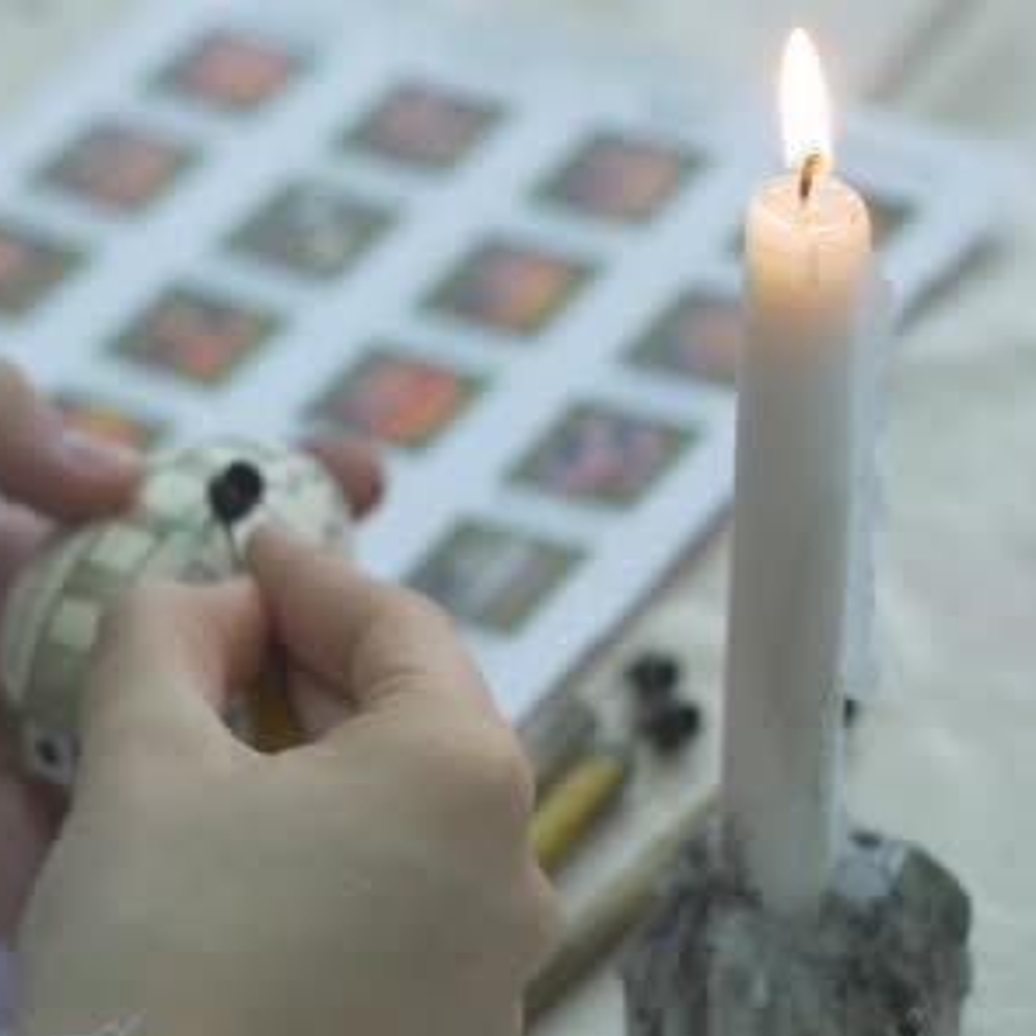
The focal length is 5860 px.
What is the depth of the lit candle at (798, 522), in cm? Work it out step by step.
Edges: (814, 44), (781, 913)
True span ~ 13.0 cm
Span in the image = sqrt((814 - 781)**2 + (913 - 44)**2) = 870 px
Depth = focal length * true span / span in the image = 5860 * 13.0 / 870 = 87.6 cm
